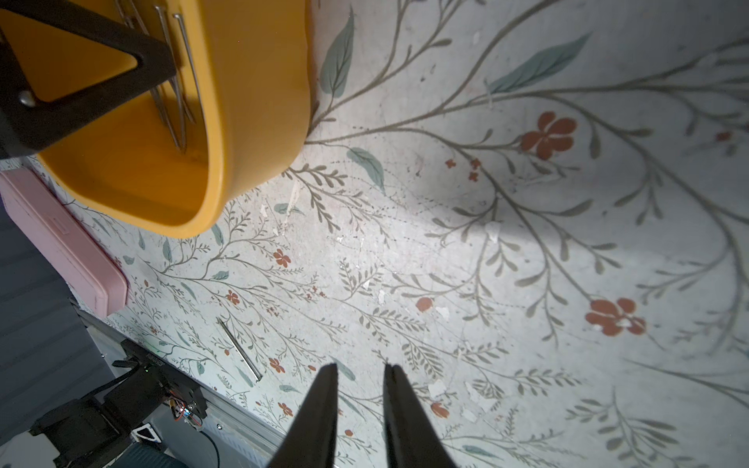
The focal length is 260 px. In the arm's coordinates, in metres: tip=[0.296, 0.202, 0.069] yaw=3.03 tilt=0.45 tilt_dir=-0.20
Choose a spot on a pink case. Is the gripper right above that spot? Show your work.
Pink case: at (60, 243)
Spot straight below the gripper: (414, 283)
Gap right in the picture: about -0.423 m
Gap up in the picture: about -0.062 m (measured in the arm's xy plane; from this camera angle, the point appears above the landing spot)
Picture right, in the arm's axes = (cos(yaw), sin(yaw)) = (cos(3.03), sin(3.03)) = (-0.994, 0.111)
Picture up, in the arm's axes = (-sin(yaw), cos(yaw)) = (-0.111, -0.994)
Move = gap right * picture right + gap up * picture up = -0.423 * (-0.994, 0.111) + (-0.062) * (-0.111, -0.994) = (0.427, 0.015) m
Target = tip + move = (0.296, 0.202) + (0.427, 0.015) = (0.723, 0.217) m
Length of the move = sqrt(0.427^2 + 0.015^2) = 0.427 m
Lined up (within 0.02 m)? 0.427 >= 0.02, so no
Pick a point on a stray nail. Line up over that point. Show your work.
Stray nail: at (238, 348)
Spot straight below the gripper: (414, 283)
Gap right in the picture: about -0.172 m
Gap up in the picture: about -0.131 m
Picture right, in the arm's axes = (cos(yaw), sin(yaw)) = (cos(3.03), sin(3.03)) = (-0.994, 0.111)
Picture up, in the arm's axes = (-sin(yaw), cos(yaw)) = (-0.111, -0.994)
Move = gap right * picture right + gap up * picture up = -0.172 * (-0.994, 0.111) + (-0.131) * (-0.111, -0.994) = (0.186, 0.111) m
Target = tip + move = (0.296, 0.202) + (0.186, 0.111) = (0.482, 0.313) m
Length of the move = sqrt(0.186^2 + 0.111^2) = 0.217 m
Lined up to begin with (within 0.02 m)? 0.217 >= 0.02, so no
